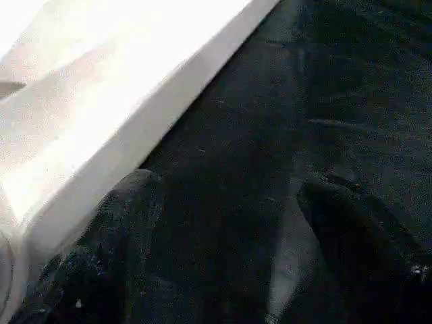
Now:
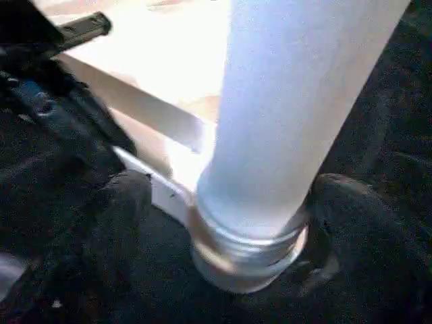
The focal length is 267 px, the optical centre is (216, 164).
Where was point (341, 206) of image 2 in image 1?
on the gripper
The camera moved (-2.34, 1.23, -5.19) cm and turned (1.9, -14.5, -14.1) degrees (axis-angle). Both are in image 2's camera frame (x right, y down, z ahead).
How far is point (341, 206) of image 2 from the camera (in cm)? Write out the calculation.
In image 1: it moves with the camera, so can't triangulate
Depth ≈ 7.8 cm
